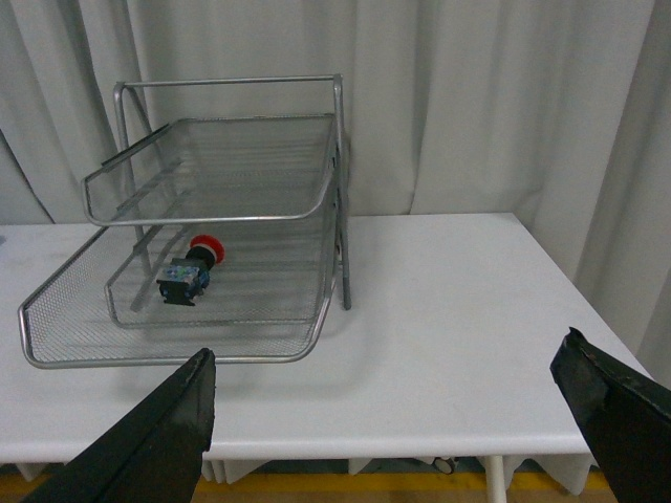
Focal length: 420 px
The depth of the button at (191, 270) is 40.0 centimetres.
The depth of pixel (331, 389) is 42.6 centimetres.
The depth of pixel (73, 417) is 40.3 centimetres.
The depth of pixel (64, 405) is 41.5 centimetres.
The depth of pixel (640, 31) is 55.4 centimetres.
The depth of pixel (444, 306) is 53.6 centimetres.
